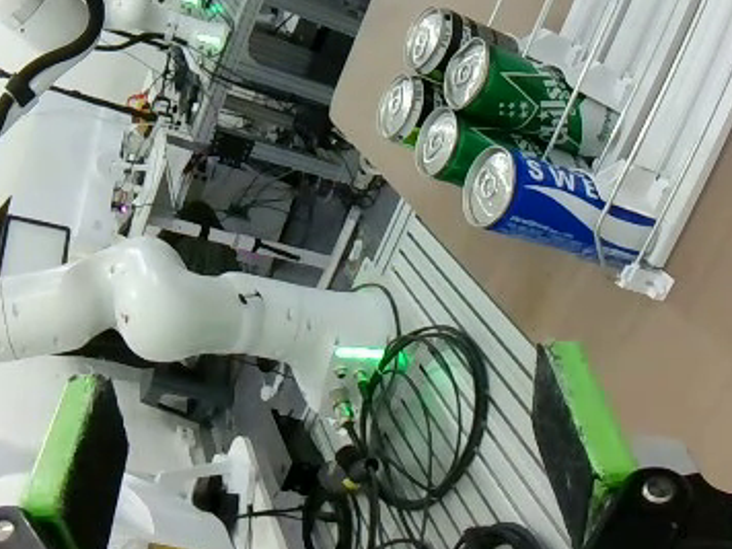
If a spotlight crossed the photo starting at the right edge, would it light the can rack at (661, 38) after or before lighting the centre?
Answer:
Before
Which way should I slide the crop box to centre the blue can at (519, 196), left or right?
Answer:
Right
